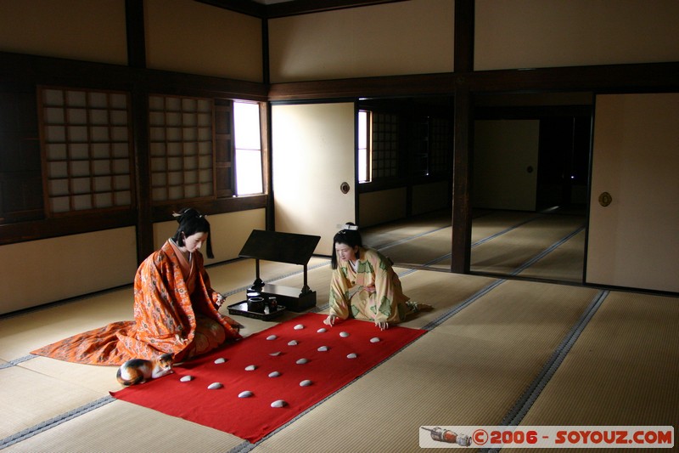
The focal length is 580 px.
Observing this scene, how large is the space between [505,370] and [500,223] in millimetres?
6234

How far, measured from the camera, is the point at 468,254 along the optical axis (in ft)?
19.4

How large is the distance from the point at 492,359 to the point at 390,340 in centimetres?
69

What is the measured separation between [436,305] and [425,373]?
4.67 feet

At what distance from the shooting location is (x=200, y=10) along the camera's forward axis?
6047 mm

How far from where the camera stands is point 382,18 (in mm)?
6141

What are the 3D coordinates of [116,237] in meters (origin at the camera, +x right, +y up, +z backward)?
(-2.02, -0.10, -5.25)

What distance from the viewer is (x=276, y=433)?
268 cm

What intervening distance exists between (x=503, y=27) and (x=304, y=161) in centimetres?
263

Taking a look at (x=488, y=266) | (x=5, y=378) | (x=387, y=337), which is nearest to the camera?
(x=5, y=378)

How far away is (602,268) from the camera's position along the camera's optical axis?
531 centimetres

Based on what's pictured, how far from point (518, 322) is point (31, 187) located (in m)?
3.91

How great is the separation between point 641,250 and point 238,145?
4.32 m

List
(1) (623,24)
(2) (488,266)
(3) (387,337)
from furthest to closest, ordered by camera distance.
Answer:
(2) (488,266), (1) (623,24), (3) (387,337)

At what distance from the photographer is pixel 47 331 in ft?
13.6

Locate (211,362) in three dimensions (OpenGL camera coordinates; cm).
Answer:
(-77, -82, -351)

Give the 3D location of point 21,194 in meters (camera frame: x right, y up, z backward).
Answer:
(-2.48, 0.25, -4.52)

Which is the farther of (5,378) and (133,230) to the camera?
(133,230)

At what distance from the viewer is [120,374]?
3201 mm

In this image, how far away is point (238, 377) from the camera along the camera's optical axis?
3.29 meters

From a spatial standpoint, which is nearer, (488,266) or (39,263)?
(39,263)

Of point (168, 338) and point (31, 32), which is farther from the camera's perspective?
point (31, 32)

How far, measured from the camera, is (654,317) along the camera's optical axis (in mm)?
4422
